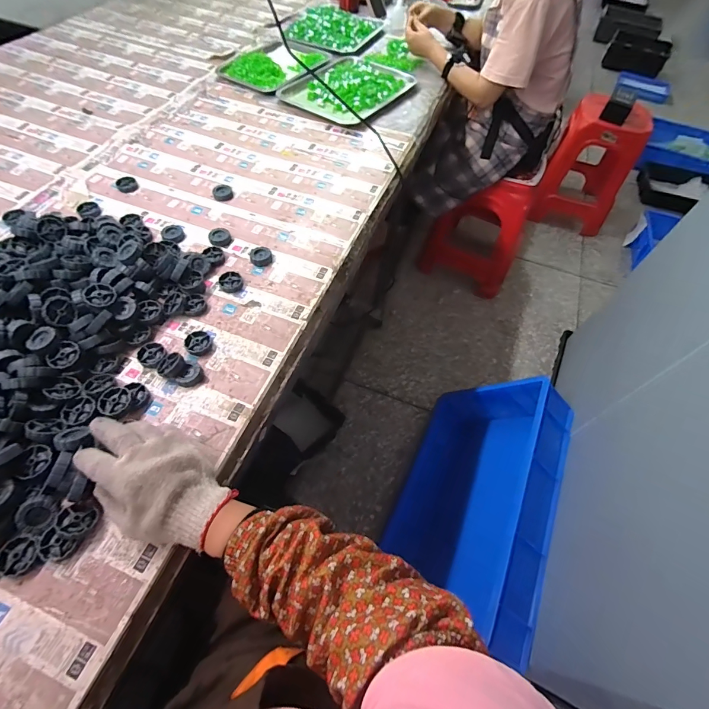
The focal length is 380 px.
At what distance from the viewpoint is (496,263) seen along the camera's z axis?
1531 mm

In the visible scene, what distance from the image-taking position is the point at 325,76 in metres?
1.083

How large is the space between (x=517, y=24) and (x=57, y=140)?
1162 millimetres

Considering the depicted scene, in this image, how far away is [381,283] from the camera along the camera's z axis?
1413 millimetres

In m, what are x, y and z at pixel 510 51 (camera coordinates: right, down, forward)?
(0.401, -0.778, 0.974)

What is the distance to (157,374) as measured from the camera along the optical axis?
555mm

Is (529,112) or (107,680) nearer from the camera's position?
(107,680)

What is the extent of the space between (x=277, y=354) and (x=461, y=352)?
3.454 ft

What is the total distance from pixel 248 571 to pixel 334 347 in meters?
1.075

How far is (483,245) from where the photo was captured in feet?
5.074

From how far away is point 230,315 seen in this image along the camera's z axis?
0.620 metres

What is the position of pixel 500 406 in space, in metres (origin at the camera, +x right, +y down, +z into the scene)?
(0.423, 0.152, 1.099)

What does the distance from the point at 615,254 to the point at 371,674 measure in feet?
7.457

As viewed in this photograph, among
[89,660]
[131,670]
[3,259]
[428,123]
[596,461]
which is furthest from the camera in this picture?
[428,123]

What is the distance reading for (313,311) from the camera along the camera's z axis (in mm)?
632

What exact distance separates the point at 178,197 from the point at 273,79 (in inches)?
21.01

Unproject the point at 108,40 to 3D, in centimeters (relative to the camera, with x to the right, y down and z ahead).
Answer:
(-79.3, -101.3, 122.4)

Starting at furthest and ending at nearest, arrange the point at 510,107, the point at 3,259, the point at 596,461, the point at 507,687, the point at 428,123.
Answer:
the point at 510,107, the point at 428,123, the point at 596,461, the point at 3,259, the point at 507,687

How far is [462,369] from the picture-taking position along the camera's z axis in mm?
1449

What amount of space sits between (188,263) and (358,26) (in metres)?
1.160

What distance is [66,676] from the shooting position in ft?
1.208

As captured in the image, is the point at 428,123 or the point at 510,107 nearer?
the point at 428,123

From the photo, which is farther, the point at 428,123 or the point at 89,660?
the point at 428,123
